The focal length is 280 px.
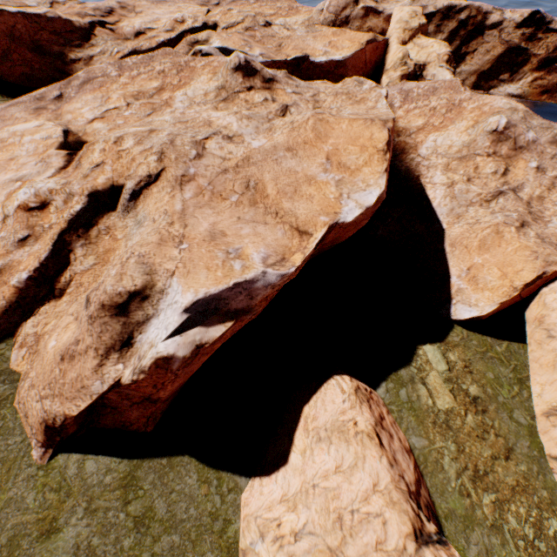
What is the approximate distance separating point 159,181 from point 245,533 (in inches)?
773

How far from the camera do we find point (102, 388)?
1233cm

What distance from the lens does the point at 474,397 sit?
1867cm

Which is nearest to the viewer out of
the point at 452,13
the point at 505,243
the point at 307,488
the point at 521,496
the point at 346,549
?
the point at 346,549

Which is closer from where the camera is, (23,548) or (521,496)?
(23,548)

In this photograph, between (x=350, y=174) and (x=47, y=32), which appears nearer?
(x=350, y=174)

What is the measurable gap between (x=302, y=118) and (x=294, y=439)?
22.6 m

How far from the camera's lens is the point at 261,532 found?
1198 cm

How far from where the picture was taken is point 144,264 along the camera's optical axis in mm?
13773

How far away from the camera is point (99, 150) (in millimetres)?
19547

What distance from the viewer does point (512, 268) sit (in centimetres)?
2144

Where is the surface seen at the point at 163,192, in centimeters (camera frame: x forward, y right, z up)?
(1808, -749, 556)

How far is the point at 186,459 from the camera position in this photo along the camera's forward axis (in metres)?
13.7

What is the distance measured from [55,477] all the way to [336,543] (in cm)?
1249

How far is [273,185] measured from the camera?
1925cm

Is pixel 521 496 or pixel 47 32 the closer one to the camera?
pixel 521 496

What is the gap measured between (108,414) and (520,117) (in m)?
41.8

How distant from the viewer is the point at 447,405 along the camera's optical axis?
709 inches

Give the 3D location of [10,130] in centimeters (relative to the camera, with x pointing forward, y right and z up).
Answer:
(2359, -2267, 1257)

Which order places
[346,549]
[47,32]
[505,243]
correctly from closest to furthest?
1. [346,549]
2. [505,243]
3. [47,32]

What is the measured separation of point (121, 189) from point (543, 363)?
101 ft

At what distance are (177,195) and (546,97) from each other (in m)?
61.6

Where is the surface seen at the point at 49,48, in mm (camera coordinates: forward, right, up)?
(37031, -30493, 30609)
